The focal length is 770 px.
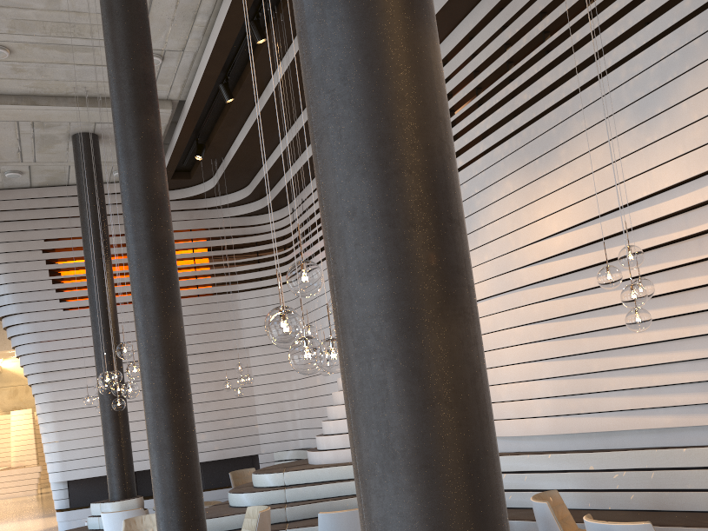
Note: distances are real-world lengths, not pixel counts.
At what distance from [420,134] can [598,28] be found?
4966 millimetres

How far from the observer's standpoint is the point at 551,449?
732 centimetres

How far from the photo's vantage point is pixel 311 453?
9.67 metres

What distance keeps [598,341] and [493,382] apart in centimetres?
148

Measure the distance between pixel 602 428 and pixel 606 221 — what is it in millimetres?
1890

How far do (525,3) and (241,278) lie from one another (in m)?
8.45

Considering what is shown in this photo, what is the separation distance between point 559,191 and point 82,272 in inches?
441

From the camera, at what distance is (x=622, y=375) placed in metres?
6.52

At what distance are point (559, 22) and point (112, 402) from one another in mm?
6815

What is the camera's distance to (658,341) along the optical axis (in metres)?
6.14

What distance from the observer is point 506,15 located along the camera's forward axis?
7.56 metres

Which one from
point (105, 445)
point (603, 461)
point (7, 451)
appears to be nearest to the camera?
point (603, 461)

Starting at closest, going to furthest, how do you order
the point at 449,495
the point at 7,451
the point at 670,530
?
the point at 449,495 → the point at 670,530 → the point at 7,451

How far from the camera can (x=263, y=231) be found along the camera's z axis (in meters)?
14.8

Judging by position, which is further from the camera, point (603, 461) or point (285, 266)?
point (285, 266)

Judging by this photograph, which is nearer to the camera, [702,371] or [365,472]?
[365,472]

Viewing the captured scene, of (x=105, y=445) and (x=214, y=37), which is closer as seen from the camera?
(x=214, y=37)

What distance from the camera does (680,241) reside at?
5839mm

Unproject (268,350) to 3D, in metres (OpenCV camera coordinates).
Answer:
(-1.58, 1.58, 14.13)

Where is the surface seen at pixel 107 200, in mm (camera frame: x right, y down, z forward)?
(-4474, -1166, 14162)

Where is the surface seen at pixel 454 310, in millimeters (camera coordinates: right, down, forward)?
(244, 110, 1850)

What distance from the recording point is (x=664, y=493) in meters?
6.29

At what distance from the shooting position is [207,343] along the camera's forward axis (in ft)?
46.3
